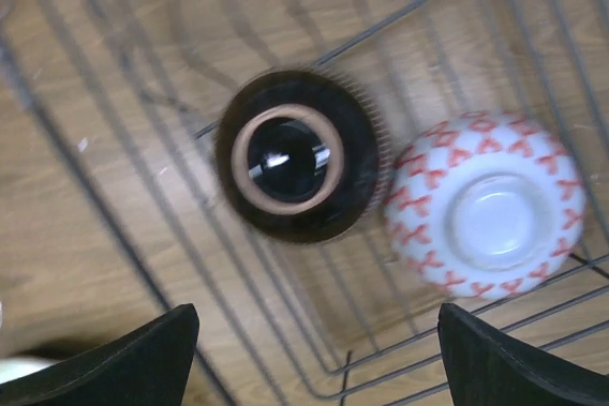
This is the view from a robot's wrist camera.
how far is the hand from the dark bowl at pixel <302, 154> at the finger tips
[A] 0.029 m [B] 0.054 m [C] 0.098 m
[C] 0.098 m

Sideways distance, fingertips to the patterned bowl at pixel <486, 206>?
[A] left 0.086 m [B] right 0.086 m
[B] right 0.086 m

How much more forward travel do the fingers need to be level with the patterned bowl at pixel <486, 206>?
[A] 0.046 m [B] 0.250 m [C] 0.142 m [D] 0.081 m
[D] 0.081 m

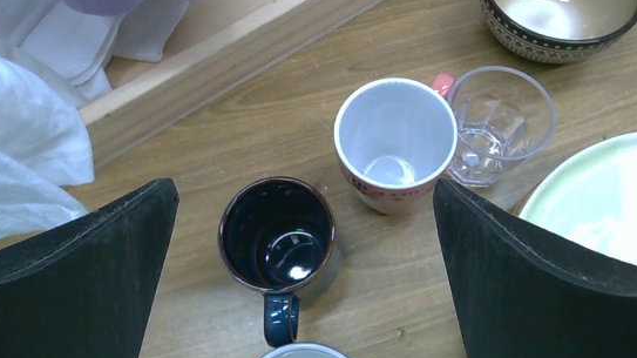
how far is the hand from the dark mug at pixel <277, 228> at the finger tips
[A] 0.336 m [B] 1.439 m [C] 0.695 m [D] 0.162 m
[D] 0.162 m

Sideways distance, fingertips to the small mug at pixel <394, 128>?
[A] left 0.053 m [B] right 0.053 m
[B] right 0.053 m

How much more forward travel do the fingers need to be level with the small mug at pixel <394, 128>?
[A] 0.539 m [B] 0.116 m [C] 0.250 m
[B] 0.116 m

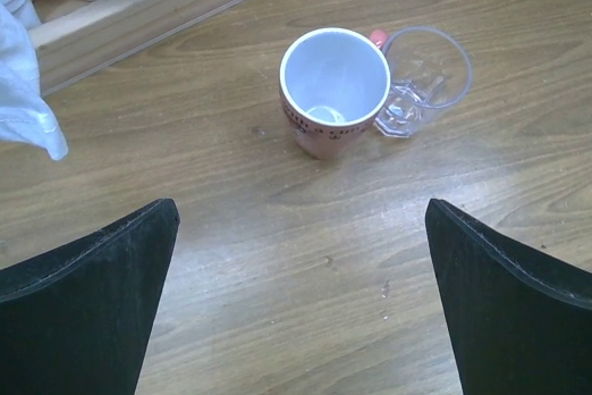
how far is the hand from the pink mug at the finger tips
[A] 0.344 m [B] 0.189 m
[B] 0.189 m

